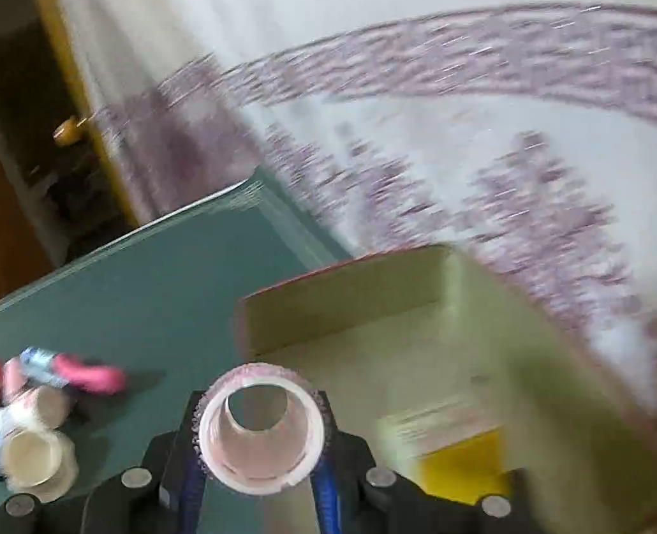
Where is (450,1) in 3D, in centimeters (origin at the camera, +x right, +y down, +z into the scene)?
(7.4, -14.4, 17.1)

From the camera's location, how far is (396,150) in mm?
274

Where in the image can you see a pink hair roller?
(261, 430)

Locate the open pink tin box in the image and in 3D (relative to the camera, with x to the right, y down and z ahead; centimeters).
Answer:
(424, 379), at (6.8, 7.5, 25.8)

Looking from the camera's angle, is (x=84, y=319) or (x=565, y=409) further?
(x=84, y=319)

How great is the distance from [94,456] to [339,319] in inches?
9.02

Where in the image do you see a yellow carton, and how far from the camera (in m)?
[462, 452], 0.145 m

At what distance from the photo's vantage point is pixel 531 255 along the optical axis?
0.231 meters

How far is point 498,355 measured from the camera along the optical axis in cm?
26.0

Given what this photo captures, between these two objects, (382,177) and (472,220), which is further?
(382,177)

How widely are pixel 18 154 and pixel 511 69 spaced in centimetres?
352.2

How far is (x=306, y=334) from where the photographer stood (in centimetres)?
30.0

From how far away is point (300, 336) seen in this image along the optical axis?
0.298 metres

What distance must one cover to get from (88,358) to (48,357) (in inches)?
1.96

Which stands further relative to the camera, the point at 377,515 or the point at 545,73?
the point at 545,73

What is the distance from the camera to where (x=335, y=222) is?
0.435 meters

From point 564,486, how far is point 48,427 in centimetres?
36.9

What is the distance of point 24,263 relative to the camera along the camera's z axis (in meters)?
1.646

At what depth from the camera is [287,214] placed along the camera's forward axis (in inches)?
20.55

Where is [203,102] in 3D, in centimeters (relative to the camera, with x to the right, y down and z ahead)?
(-19.3, -27.6, 58.1)
